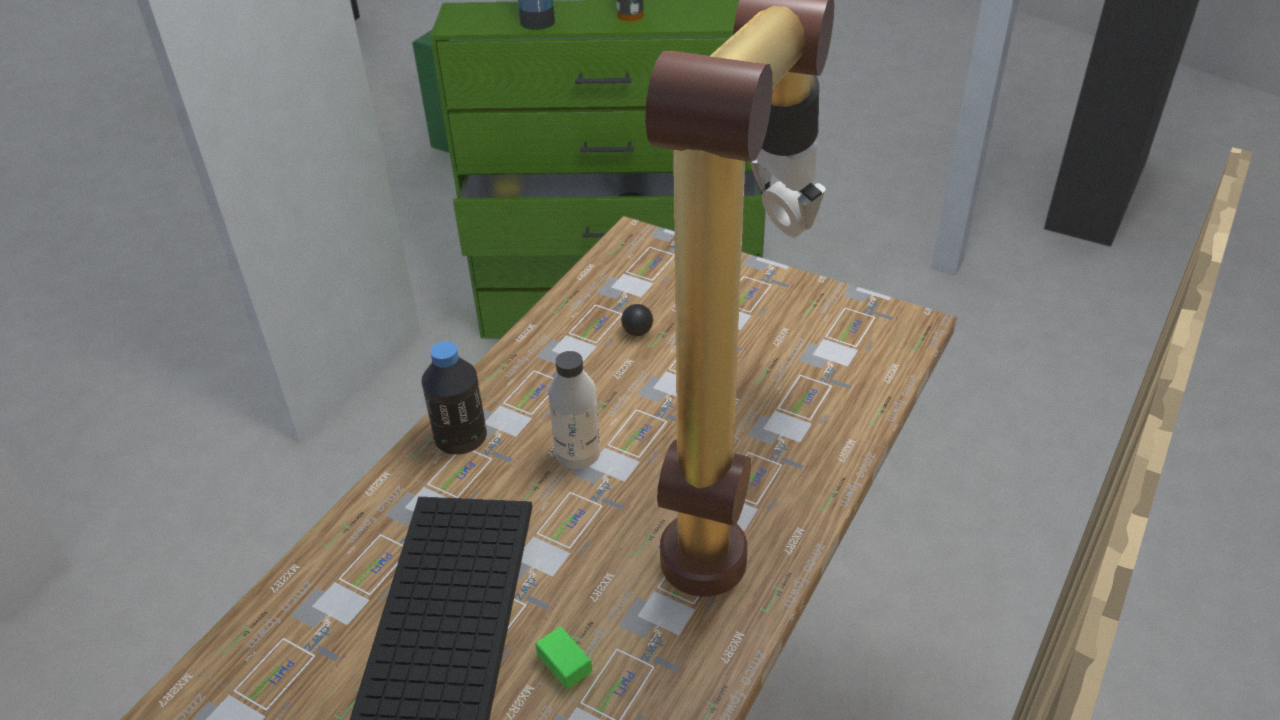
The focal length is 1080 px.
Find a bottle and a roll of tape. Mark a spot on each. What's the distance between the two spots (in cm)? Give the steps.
Bottle: pixel (453, 401), depth ≈ 122.7 cm
Roll of tape: pixel (783, 209), depth ≈ 122.1 cm
Gap across the image ≈ 43.3 cm
Depth gap = 122.7 - 122.1 = 0.6 cm
Straight-line distance = √(gap across the image² + depth gap²) = √(43.3² + 0.6²) = 43.3 cm
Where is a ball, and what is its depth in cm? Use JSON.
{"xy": [637, 319], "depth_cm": 140.7}
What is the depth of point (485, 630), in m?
1.080
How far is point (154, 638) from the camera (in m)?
2.211
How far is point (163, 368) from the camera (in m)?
2.835
